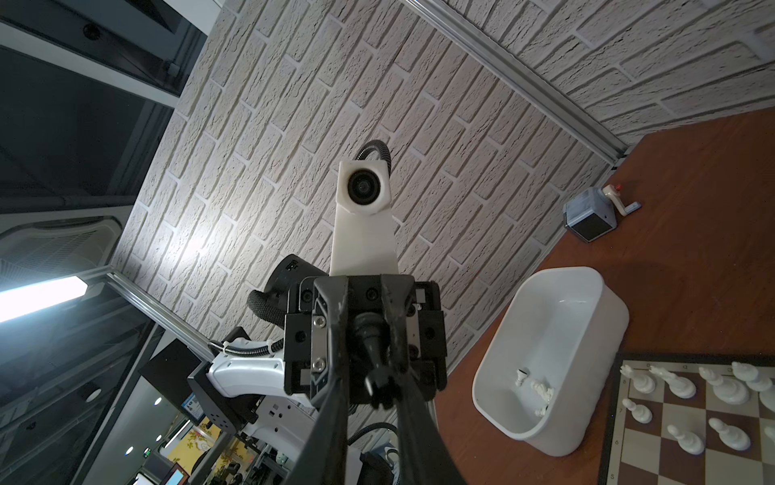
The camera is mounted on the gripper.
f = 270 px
In this image, the board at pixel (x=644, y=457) sits on the gripper's right.
Along the gripper's pointing direction, the board lies ahead of the fingertips by 79 mm.
